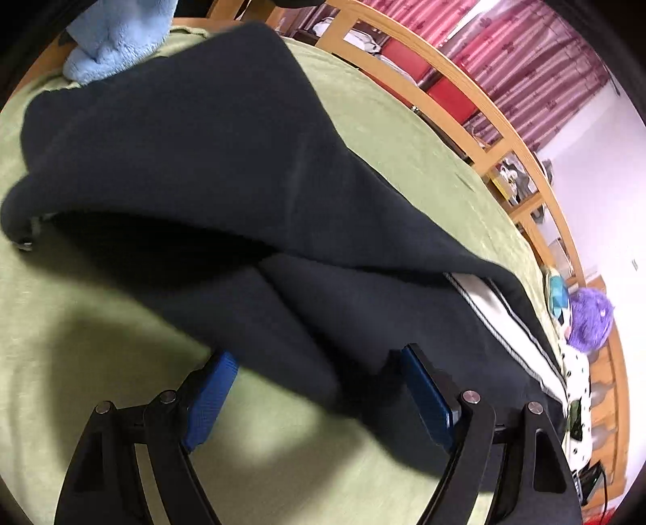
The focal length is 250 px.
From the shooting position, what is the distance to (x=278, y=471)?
9.4 cm

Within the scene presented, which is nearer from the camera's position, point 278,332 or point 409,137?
point 278,332

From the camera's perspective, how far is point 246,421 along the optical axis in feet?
0.337

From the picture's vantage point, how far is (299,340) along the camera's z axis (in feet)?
0.418

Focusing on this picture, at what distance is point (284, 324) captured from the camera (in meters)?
0.126

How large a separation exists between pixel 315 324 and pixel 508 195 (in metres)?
1.800

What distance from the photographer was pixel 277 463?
0.317ft

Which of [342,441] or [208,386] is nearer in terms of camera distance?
[208,386]

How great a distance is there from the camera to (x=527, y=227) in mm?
767

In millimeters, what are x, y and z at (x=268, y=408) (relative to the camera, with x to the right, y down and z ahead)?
(-25, 63, 111)

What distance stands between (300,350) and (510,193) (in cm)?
181.6

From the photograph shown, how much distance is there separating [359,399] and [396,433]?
0.115ft

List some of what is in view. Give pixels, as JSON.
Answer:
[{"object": "green bedcover", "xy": [101, 364]}, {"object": "folded dark pants", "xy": [226, 162]}, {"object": "wooden rail", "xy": [431, 52]}]

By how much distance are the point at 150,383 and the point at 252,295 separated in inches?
2.65

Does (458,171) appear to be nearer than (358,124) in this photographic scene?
No

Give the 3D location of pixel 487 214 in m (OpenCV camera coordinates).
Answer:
(0.450, -0.176, 0.540)

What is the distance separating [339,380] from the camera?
0.130 m

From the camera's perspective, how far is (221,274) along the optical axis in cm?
12.0
